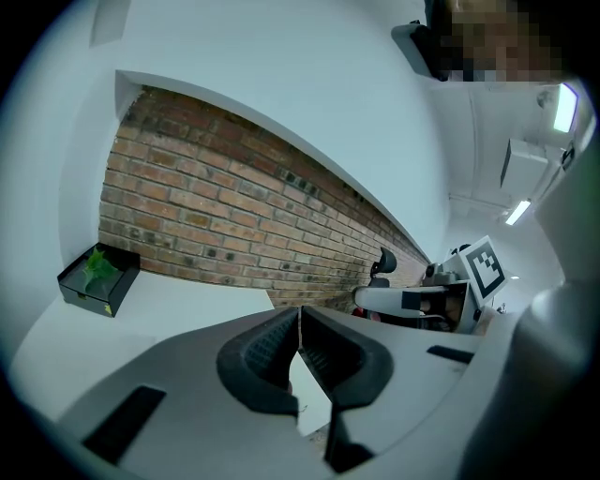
Q1. 30cm — is pixel (211, 292) closer than that to the camera? Yes or no?
A1. no

Q2. Which is at less depth: pixel (412, 225) or pixel (190, 297)?
A2. pixel (190, 297)

Q3. Find the brick wall and give the pixel.
A3. (234, 216)

